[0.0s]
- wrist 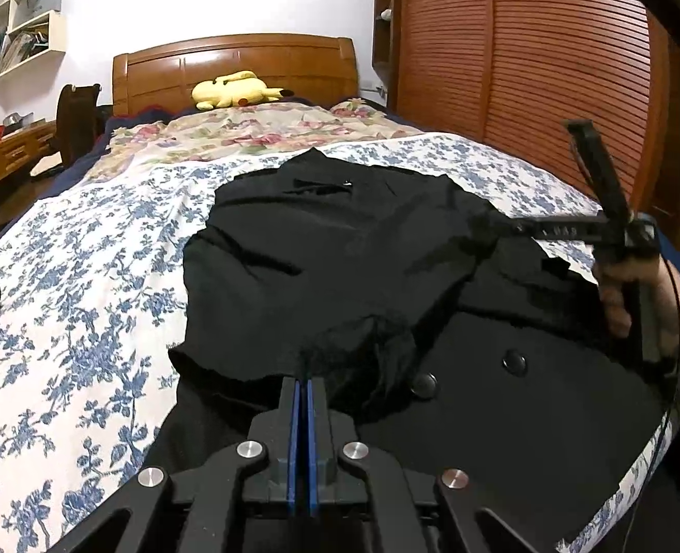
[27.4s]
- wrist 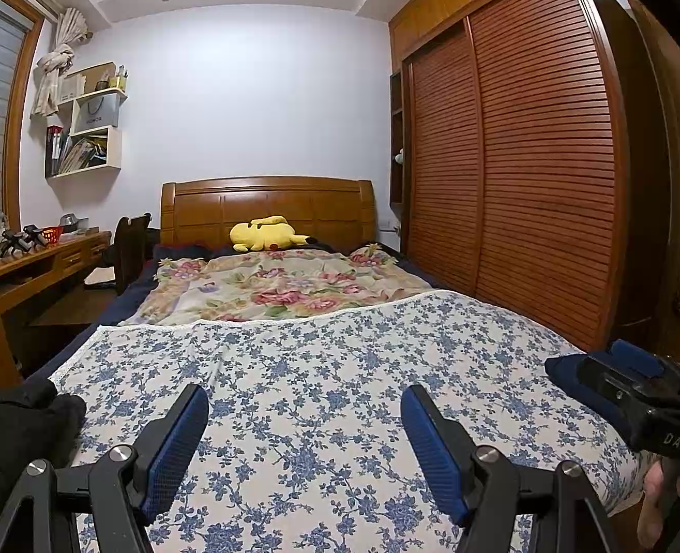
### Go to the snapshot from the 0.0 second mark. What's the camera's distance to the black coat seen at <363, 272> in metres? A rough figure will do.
Around 0.29 metres.

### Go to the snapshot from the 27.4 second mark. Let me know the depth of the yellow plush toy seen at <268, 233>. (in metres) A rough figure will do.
Its depth is about 1.85 metres.

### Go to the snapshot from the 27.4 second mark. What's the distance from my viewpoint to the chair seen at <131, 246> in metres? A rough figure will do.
The camera is 1.28 metres from the chair seen at <131, 246>.

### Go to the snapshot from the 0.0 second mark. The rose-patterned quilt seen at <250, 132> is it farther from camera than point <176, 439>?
Yep

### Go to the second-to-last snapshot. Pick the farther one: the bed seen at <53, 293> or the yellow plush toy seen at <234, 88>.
The yellow plush toy sits farther back.

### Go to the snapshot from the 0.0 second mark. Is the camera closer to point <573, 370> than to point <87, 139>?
Yep

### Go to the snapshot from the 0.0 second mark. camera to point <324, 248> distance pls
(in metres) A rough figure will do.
Depth: 0.33 metres.

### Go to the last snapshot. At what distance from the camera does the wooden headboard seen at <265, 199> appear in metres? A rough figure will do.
1.99 metres or so.

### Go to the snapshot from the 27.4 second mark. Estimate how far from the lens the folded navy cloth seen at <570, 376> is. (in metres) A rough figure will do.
The folded navy cloth seen at <570, 376> sits about 0.55 metres away.

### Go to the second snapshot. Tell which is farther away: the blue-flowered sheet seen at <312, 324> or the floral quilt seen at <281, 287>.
It would be the floral quilt.

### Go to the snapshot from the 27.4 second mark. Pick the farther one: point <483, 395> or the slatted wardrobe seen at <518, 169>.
The slatted wardrobe seen at <518, 169> is the more distant one.

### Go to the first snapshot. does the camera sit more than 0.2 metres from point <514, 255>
Yep

